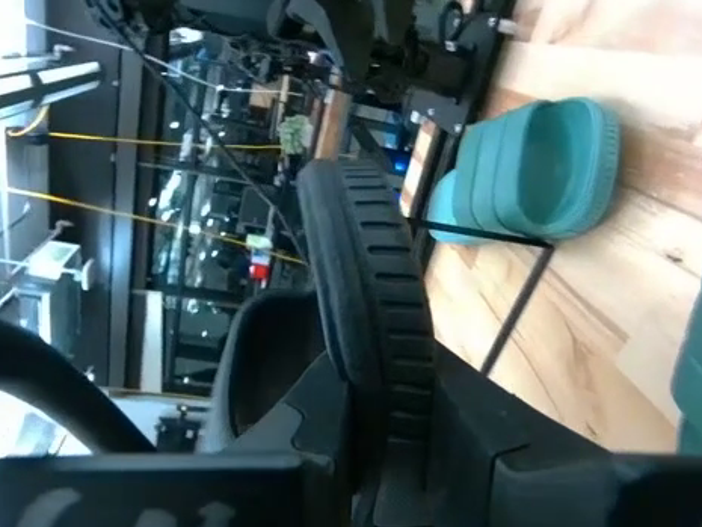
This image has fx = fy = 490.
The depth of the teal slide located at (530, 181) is 34.9 cm.
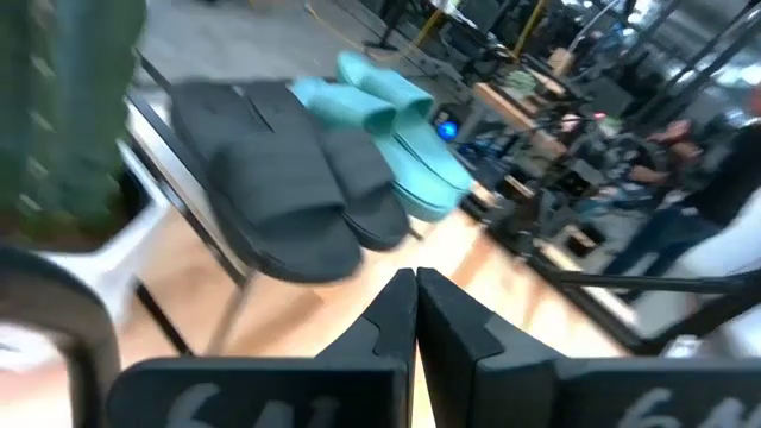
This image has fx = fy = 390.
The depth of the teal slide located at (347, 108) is 43.0 cm.
